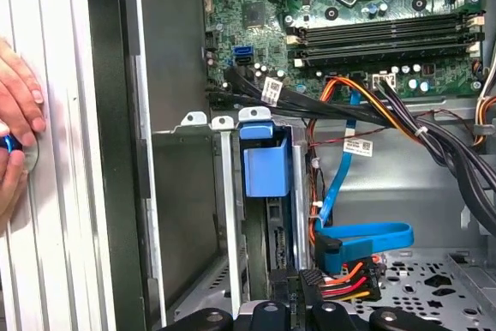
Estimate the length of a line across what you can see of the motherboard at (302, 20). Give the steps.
Real span ≈ 24.0 cm
Edges: (206, 20), (482, 20)
Span in the image = 482 - 206 = 276 px
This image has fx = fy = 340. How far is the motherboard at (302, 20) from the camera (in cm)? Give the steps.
Distance = focal length * real span / span in the image = 340 * 24.0 / 276 = 29.6 cm
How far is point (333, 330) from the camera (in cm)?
9.6
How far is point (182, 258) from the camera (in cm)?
25.2
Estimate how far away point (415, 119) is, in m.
0.248
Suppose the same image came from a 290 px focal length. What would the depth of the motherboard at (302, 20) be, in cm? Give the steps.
Distance = focal length * real span / span in the image = 290 * 24.0 / 276 = 25.2 cm
